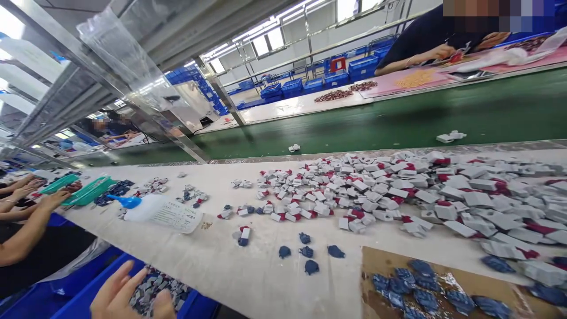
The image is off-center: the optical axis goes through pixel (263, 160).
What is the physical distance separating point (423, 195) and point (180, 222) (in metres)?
0.48

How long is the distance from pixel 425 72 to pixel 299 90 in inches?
122.52

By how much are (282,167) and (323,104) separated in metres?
0.57

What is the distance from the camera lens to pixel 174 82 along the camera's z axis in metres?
2.70

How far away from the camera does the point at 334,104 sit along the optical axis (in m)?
0.69

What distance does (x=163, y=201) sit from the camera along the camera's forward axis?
0.991ft

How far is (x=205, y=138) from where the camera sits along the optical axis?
3.554 feet

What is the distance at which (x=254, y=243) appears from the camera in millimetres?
287

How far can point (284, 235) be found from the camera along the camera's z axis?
0.28m

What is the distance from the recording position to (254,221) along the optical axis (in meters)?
0.33

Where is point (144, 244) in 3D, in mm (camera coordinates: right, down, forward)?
(-315, 293, 370)

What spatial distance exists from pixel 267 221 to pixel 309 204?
0.358ft

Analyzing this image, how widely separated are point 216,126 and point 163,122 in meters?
0.68

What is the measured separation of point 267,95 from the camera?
3.32 meters

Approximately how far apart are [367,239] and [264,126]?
2.500ft

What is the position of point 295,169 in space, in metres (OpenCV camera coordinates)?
(0.091, 0.029, 0.400)

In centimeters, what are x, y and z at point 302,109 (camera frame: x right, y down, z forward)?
(21.3, -37.9, 76.5)

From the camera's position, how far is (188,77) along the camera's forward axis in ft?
8.45
